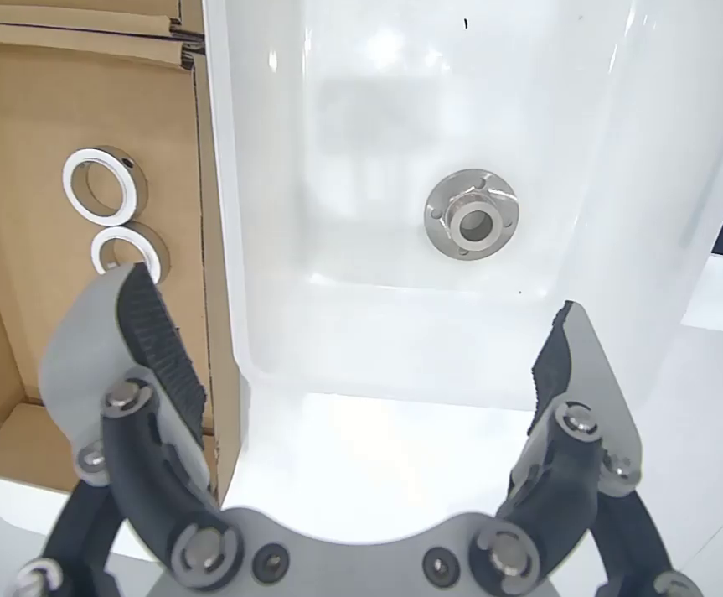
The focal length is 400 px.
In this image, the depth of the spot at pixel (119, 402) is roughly 7.6 cm.
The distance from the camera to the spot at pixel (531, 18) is 19.8 cm.
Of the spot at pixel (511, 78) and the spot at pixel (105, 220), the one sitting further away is the spot at pixel (105, 220).
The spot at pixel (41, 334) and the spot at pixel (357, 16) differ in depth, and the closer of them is the spot at pixel (357, 16).
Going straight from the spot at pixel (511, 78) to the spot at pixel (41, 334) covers 39.1 cm.
